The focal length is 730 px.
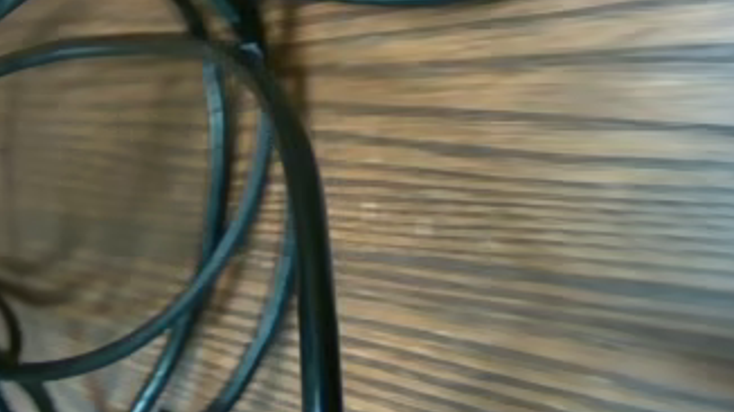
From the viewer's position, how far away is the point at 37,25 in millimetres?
212

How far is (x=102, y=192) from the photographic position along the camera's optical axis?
0.654 feet

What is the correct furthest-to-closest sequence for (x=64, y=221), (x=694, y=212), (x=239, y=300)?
(x=64, y=221)
(x=239, y=300)
(x=694, y=212)

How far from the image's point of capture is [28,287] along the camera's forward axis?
0.230 metres

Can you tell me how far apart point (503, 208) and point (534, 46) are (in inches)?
1.06

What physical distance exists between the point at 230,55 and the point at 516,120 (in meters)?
0.060

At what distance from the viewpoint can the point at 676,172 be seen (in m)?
0.107

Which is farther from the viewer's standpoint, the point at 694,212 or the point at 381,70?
the point at 381,70

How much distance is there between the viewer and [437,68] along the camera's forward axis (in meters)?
0.130

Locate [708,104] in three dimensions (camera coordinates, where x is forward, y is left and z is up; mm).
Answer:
(104, -48, 14)

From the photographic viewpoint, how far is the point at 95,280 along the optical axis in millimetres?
205

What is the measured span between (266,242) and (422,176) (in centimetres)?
4.4

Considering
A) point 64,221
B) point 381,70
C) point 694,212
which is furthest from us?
point 64,221

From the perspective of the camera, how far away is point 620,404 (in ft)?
0.378

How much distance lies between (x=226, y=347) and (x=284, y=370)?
0.063 feet

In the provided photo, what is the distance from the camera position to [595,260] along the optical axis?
0.380 feet

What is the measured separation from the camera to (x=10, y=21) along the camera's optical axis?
0.729ft

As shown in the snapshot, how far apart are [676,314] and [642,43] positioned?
0.040 m

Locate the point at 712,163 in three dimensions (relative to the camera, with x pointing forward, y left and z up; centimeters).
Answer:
(10.4, -4.8, 0.6)

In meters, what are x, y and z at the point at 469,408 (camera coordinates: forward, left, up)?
(0.132, -0.018, -0.037)

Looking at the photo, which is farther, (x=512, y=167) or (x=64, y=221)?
(x=64, y=221)

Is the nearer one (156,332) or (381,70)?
(381,70)
